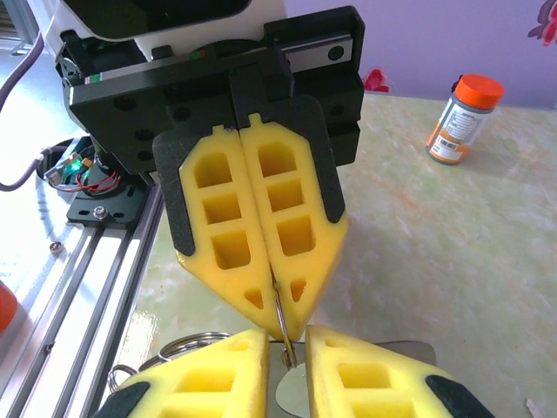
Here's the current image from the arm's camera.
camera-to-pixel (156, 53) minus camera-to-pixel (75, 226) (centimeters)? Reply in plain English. That's about -22.3 centimetres.
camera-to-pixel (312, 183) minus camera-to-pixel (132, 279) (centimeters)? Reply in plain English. That's about -21.2 centimetres.
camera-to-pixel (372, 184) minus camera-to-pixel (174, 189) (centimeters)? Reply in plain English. That's about 33.0 centimetres.
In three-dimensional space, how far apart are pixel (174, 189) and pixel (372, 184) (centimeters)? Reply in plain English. 36.3 centimetres or so.
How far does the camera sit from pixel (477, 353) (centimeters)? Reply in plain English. Roughly 29.5 centimetres from the viewpoint.
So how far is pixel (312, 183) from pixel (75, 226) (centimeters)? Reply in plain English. Straight line: 32.6 centimetres.
